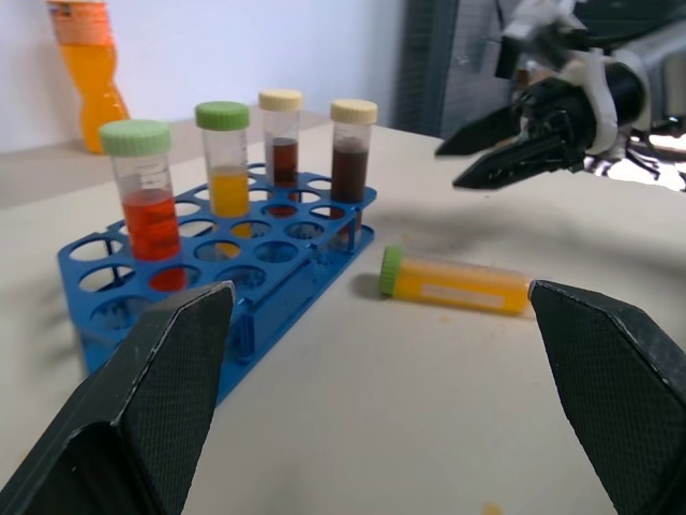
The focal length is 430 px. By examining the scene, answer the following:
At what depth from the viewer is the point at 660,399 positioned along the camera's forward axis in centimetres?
6.1

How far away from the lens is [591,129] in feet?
0.945

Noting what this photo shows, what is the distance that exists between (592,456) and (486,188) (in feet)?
0.835

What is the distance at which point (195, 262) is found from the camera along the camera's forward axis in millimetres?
247

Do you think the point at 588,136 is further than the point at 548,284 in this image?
Yes

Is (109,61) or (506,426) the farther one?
(109,61)

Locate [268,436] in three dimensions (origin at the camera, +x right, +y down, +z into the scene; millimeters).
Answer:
(-36, 84, 199)

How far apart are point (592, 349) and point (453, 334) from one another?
0.197 m

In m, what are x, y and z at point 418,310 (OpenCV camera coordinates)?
(0.051, 0.035, 0.291)

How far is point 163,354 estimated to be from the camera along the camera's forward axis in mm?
67

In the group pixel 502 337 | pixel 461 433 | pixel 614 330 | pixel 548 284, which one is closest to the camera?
pixel 614 330

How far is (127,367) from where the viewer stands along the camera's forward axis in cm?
6.3

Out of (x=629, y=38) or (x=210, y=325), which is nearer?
(x=210, y=325)

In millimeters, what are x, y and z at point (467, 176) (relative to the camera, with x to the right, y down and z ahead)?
(90, -60, 307)

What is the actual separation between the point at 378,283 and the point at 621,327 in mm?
229

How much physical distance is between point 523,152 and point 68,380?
314 mm

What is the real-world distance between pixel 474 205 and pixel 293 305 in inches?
10.63

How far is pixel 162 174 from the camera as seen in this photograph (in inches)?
8.91

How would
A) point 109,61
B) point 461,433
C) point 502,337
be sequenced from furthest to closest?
1. point 109,61
2. point 502,337
3. point 461,433

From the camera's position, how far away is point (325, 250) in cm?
32.1

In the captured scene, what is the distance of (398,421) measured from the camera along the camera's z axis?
0.687 ft

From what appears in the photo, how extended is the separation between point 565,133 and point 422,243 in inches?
5.55

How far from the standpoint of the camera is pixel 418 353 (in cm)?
25.3
